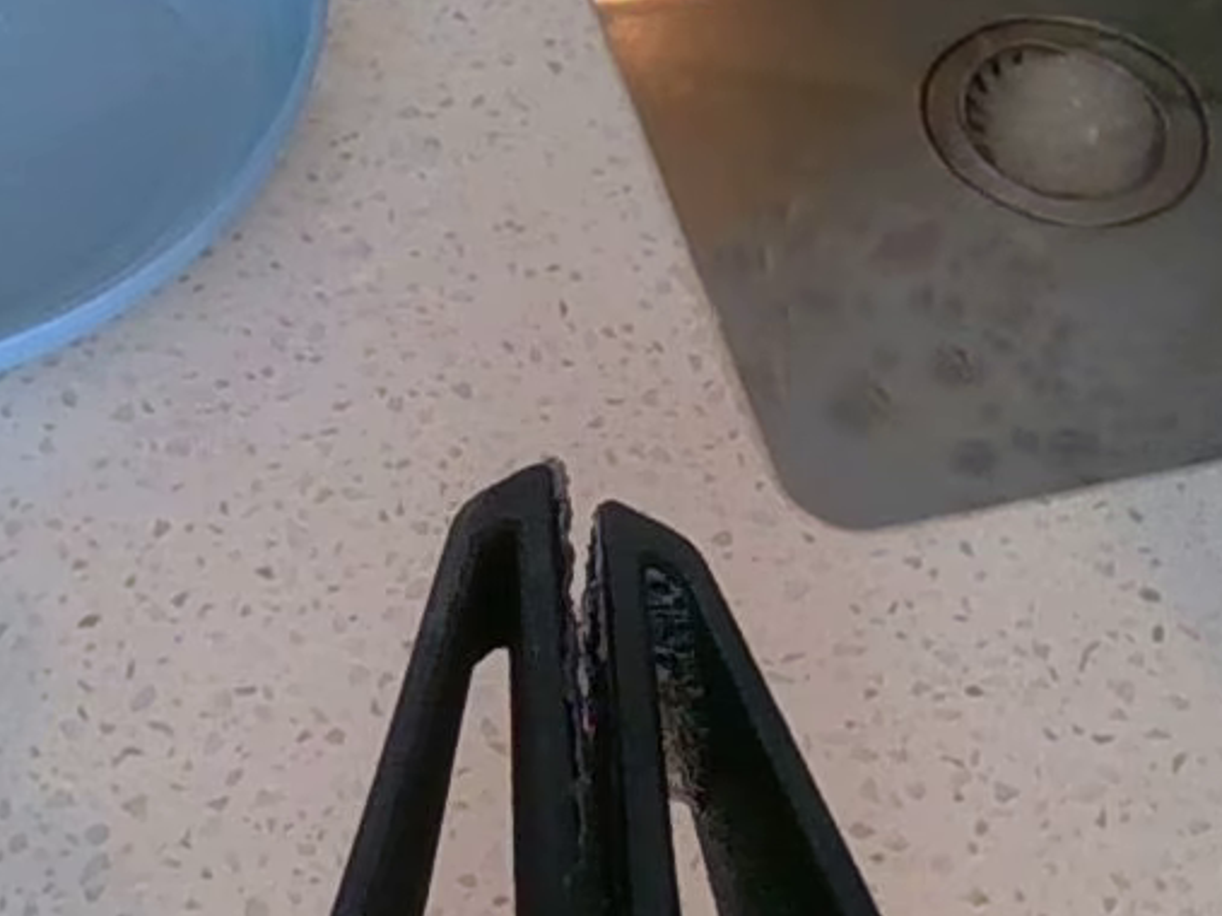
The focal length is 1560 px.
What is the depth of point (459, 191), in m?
0.354
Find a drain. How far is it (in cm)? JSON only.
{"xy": [1064, 112], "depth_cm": 61.6}
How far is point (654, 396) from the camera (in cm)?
32.6
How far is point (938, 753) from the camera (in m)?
0.284
